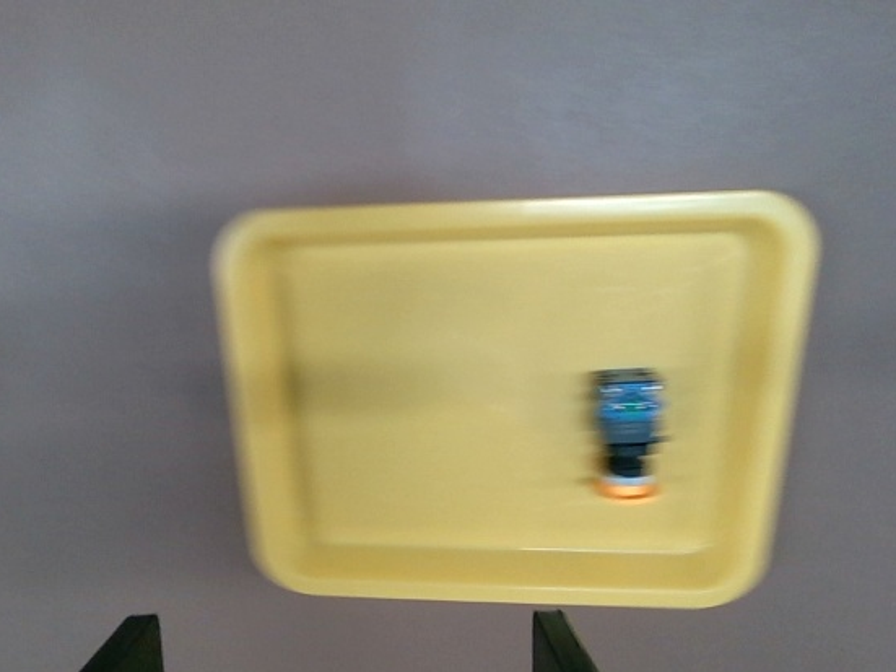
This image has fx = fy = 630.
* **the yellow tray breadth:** 337 millimetres
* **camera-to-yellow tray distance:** 403 millimetres
